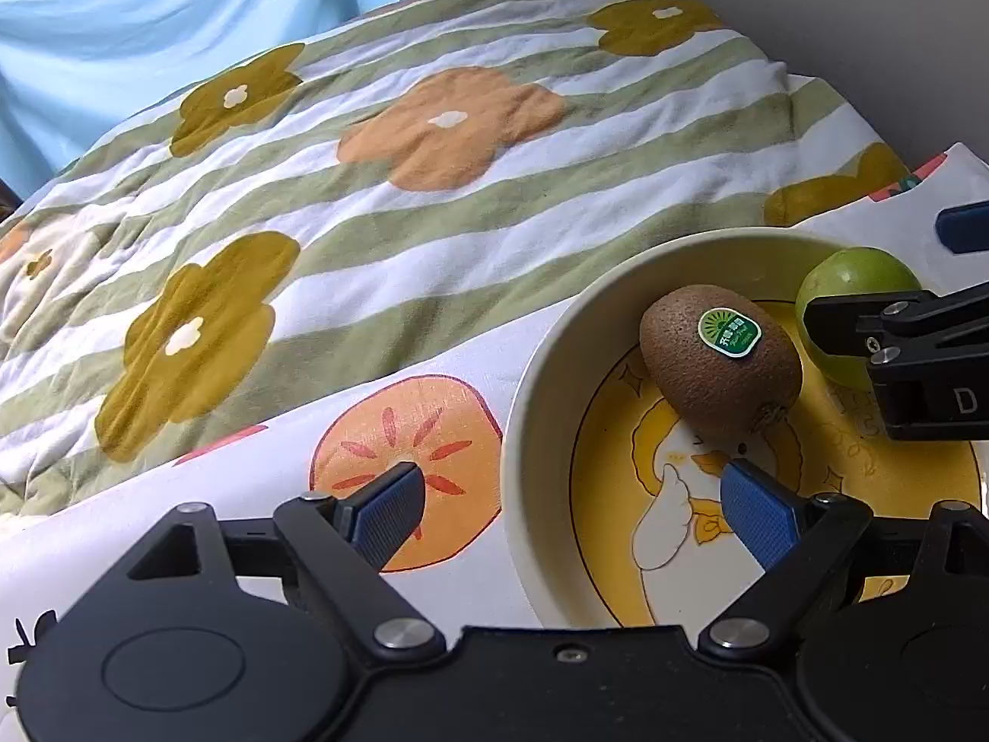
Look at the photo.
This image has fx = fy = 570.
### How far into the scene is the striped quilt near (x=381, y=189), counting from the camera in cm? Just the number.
59.9

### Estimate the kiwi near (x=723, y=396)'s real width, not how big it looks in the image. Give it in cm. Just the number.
4.7

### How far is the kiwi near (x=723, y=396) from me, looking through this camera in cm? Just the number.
18.1

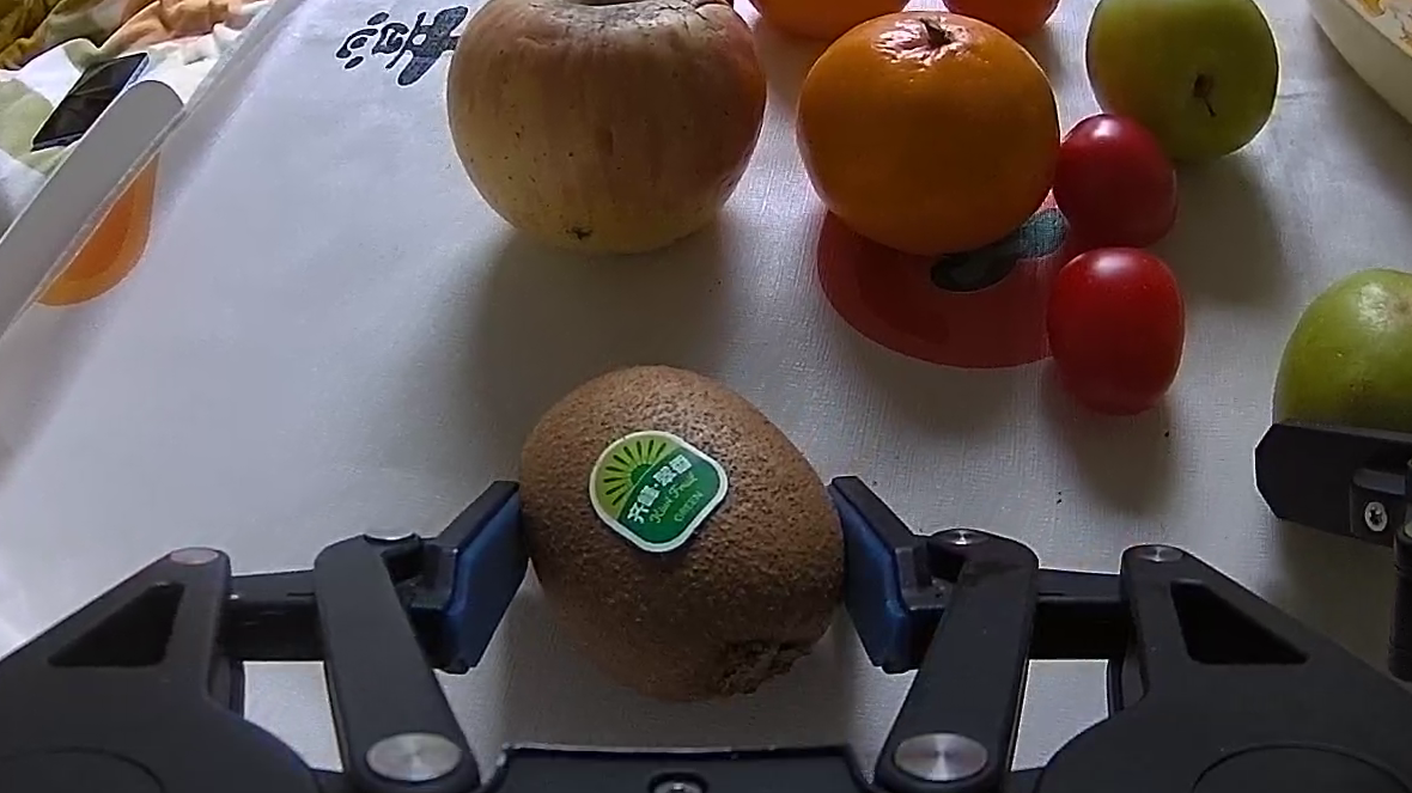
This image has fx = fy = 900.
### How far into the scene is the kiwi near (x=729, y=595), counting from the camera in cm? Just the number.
12.1

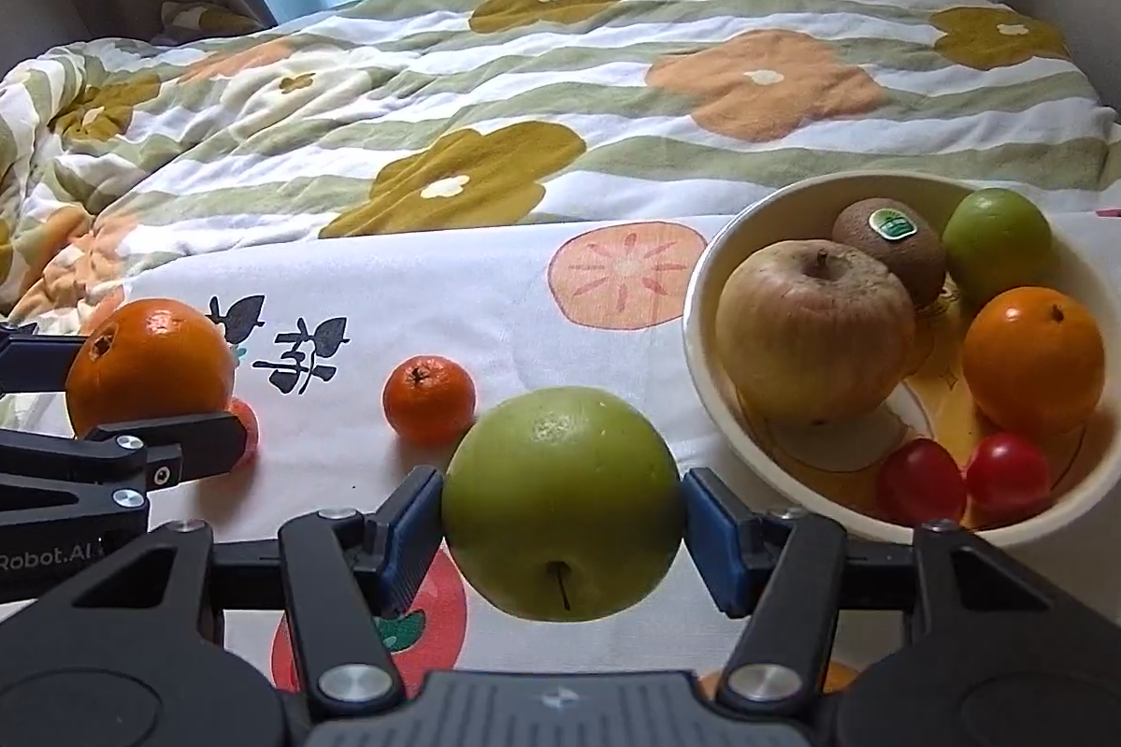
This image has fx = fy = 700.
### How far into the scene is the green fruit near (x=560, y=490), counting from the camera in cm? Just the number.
12.0

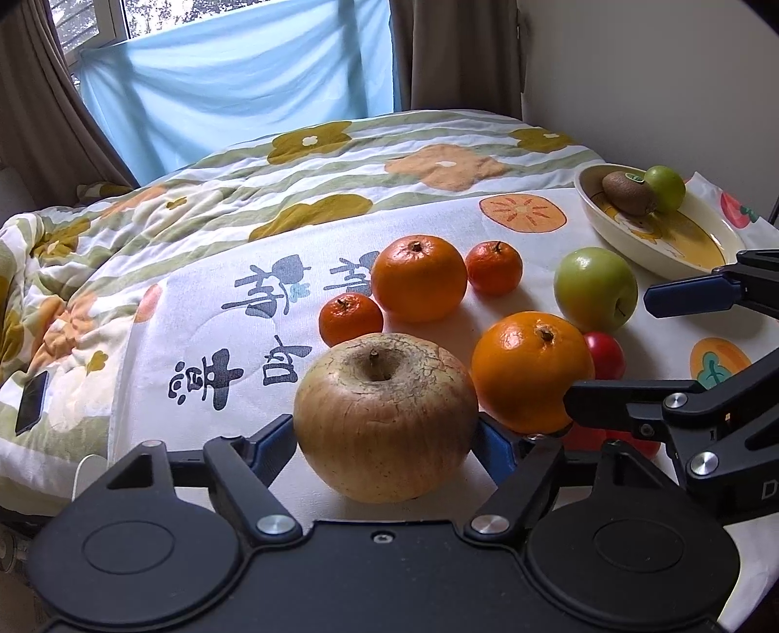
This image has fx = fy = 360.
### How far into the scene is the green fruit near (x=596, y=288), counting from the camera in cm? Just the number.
18.0

